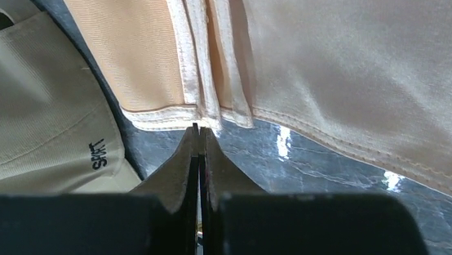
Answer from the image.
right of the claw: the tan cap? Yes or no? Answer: no
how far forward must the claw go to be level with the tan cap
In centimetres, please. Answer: around 2.3 cm
